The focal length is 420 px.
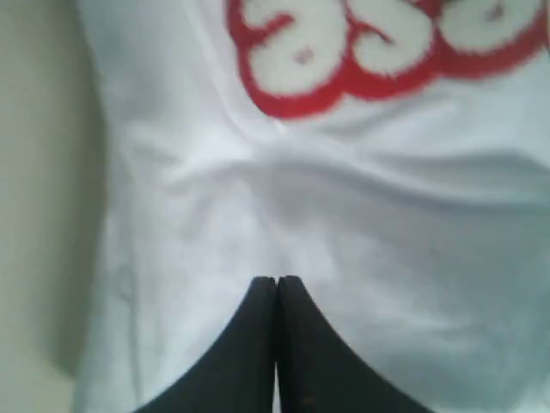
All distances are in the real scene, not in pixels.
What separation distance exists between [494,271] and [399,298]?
0.047m

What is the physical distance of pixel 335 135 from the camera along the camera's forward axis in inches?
7.60

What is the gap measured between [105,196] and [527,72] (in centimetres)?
20.1

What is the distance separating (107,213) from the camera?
196 mm

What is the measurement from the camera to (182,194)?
7.48 inches

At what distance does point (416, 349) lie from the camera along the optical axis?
8.01 inches

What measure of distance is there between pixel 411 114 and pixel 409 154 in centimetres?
1.8

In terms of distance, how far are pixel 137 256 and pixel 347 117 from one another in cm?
11.6

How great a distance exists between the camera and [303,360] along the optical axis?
0.249ft

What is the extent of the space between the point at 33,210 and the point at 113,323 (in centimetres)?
6.4

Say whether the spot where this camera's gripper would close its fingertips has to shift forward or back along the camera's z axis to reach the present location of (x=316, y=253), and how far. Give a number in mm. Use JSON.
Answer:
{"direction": "forward", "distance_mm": 77}

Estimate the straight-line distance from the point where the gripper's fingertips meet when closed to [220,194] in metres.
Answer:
0.081

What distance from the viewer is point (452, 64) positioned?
192 millimetres

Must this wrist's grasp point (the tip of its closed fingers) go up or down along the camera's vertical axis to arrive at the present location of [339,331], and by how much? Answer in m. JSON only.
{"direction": "down", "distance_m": 0.034}

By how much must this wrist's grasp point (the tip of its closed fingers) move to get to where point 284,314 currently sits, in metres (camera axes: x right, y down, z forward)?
(0.001, -0.006, -0.026)

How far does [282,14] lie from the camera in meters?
0.186

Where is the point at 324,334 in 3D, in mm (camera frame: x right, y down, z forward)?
(10, 29, 85)

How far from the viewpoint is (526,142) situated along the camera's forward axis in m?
0.199

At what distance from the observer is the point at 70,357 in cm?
20.5

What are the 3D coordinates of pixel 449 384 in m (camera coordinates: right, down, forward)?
(0.085, 0.095, 0.207)

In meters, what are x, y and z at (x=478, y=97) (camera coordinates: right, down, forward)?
(0.094, -0.041, 0.195)

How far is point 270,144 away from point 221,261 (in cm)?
5.7
